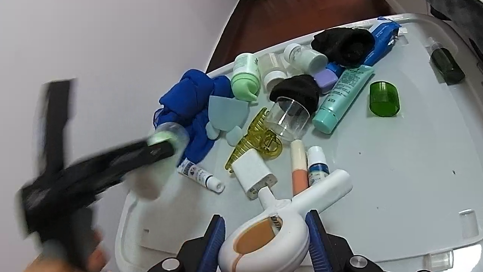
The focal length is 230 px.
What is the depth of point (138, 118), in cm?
72.5
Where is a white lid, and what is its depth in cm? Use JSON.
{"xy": [272, 78], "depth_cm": 31.1}
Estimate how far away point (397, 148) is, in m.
0.22
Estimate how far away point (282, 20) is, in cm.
125.4
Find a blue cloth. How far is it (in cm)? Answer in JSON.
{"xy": [184, 104], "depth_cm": 33.6}
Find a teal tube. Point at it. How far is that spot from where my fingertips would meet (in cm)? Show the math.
Where the fingertips would meet: pixel (267, 226), depth ≈ 12.9 cm
Teal tube: pixel (352, 80), depth ≈ 27.3 cm
Ahead = object depth − fingertip depth = 27.3 − 12.9 = 14.4 cm
Right of the fingertips ≈ 11.1 cm
Down from the fingertips ≈ -14.2 cm
Distance = √(ahead² + right² + down²) = √(14.4² + 11.1² + (-14.2)²) = 23.1 cm
